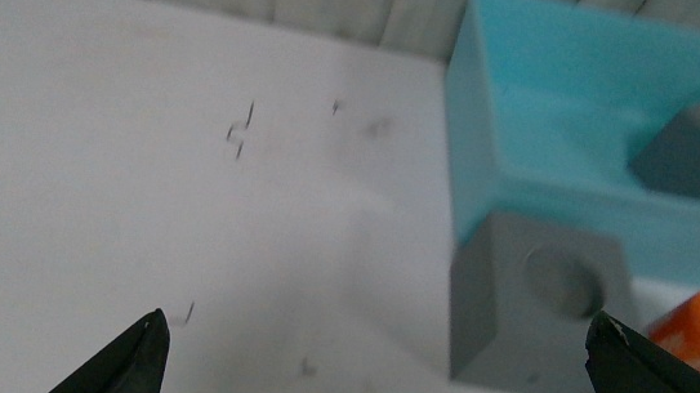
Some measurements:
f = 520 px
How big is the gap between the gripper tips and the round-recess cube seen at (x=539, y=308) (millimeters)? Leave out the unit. 231
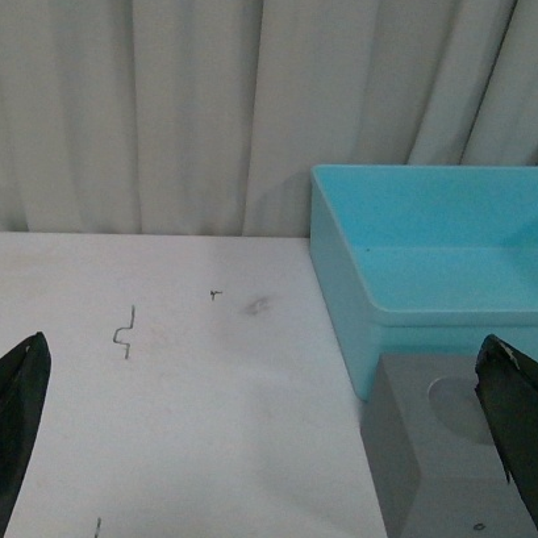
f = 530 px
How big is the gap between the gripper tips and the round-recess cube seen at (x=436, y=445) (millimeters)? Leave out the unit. 244
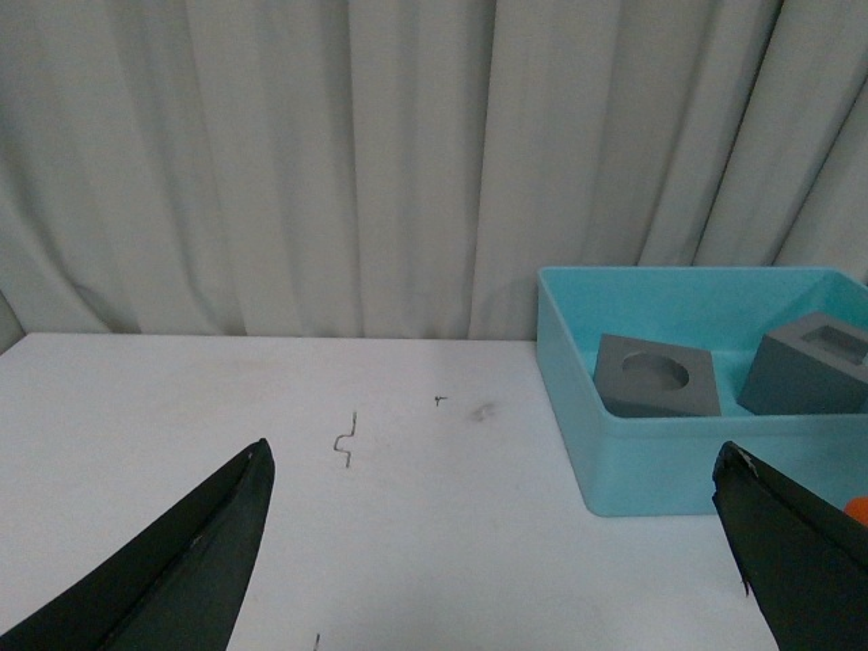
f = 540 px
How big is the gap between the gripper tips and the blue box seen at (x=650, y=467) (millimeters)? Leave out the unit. 318
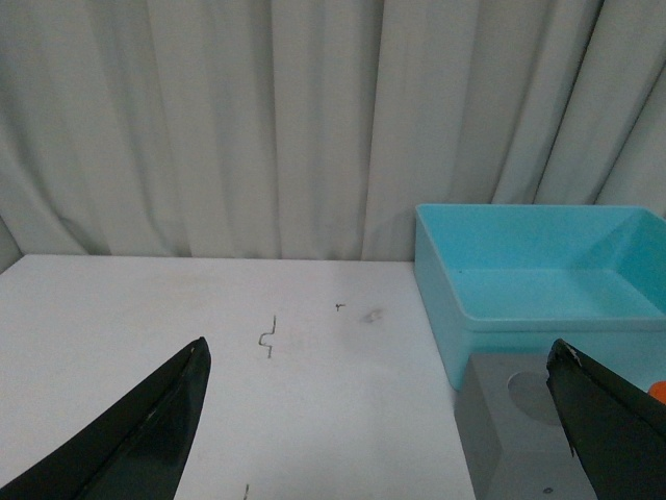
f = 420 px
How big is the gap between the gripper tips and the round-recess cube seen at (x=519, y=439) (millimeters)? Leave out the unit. 239
